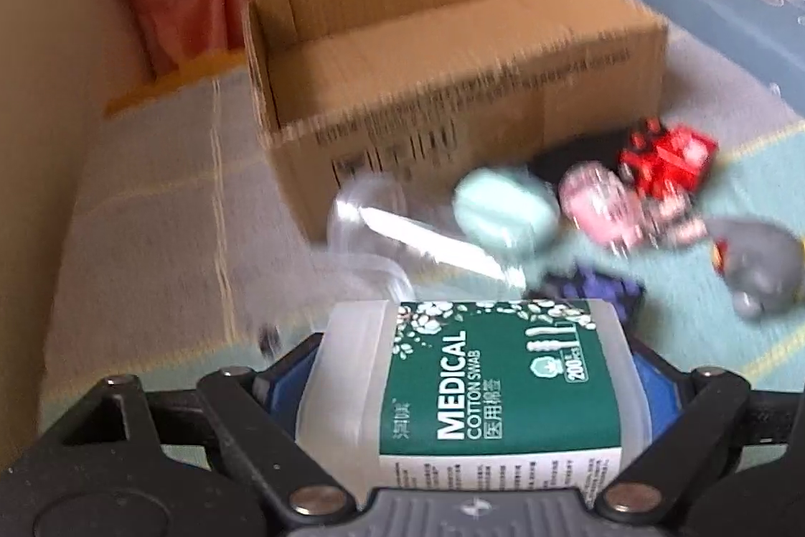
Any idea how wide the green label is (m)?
The green label: about 0.050 m.

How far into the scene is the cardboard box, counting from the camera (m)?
That's 0.285 m.

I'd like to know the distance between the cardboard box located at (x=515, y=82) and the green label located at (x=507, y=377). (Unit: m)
I'd say 0.202 m.

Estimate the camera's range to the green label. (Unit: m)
I'd say 0.114 m.

